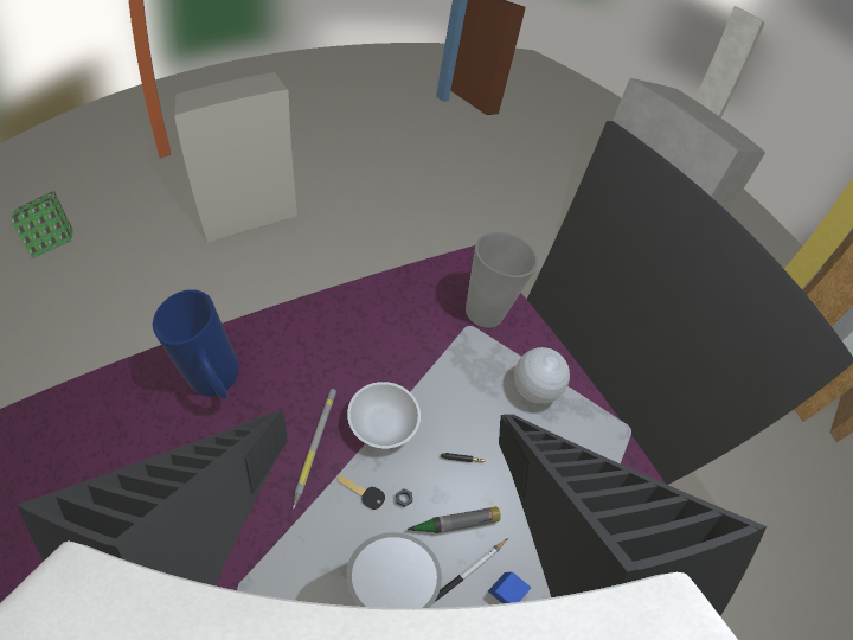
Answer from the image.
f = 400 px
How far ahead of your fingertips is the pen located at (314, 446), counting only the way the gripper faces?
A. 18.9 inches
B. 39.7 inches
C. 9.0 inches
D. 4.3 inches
C

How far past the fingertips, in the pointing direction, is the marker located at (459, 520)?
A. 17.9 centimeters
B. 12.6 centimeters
A

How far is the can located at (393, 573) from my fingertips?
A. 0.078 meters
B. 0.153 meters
B

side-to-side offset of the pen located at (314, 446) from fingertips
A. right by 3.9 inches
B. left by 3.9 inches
B

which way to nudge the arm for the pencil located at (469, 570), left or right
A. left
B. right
B

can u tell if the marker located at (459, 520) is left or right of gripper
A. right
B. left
A

